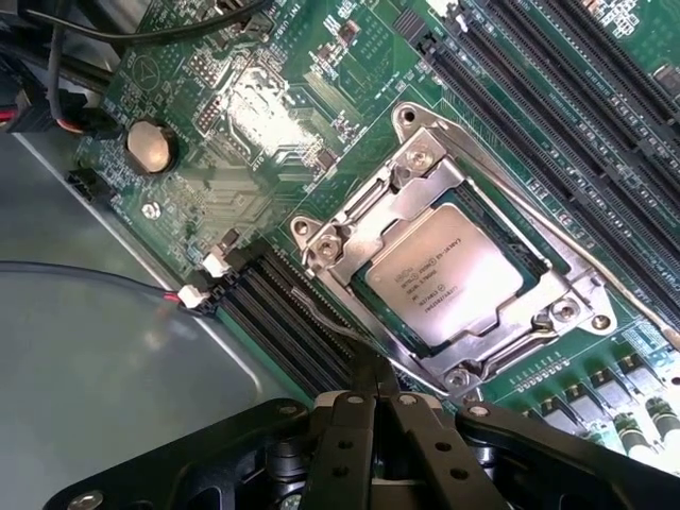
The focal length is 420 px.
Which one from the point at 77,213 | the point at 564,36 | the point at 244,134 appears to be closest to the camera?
the point at 564,36

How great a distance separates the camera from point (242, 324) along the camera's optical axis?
7.22 inches

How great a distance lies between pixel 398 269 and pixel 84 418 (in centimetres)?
11.3

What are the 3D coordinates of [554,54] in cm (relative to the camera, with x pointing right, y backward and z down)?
(6.2, -11.9, -5.9)

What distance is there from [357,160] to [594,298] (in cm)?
9.2

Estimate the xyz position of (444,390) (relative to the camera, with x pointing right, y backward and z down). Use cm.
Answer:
(4.1, -16.4, 5.1)

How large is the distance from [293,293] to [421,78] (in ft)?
0.305

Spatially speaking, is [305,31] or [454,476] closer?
[454,476]

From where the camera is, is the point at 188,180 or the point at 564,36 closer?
the point at 564,36

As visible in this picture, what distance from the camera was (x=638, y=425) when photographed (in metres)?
0.149

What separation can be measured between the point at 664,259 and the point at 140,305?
18.8 cm

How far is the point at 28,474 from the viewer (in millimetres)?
117

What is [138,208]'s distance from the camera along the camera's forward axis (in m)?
0.186

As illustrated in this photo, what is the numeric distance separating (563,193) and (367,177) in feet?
0.209

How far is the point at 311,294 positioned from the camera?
169 mm

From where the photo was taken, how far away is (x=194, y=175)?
171 mm

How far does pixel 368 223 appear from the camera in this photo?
0.486 ft

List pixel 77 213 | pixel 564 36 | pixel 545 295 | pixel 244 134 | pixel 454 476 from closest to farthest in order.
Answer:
pixel 454 476 → pixel 564 36 → pixel 545 295 → pixel 244 134 → pixel 77 213

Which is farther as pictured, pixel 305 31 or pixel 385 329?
pixel 385 329

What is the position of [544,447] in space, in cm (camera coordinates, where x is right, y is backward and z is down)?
(4.3, -8.7, 4.0)

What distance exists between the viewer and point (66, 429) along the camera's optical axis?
0.126m

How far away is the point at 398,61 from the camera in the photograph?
0.134 m

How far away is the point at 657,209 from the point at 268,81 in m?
0.132
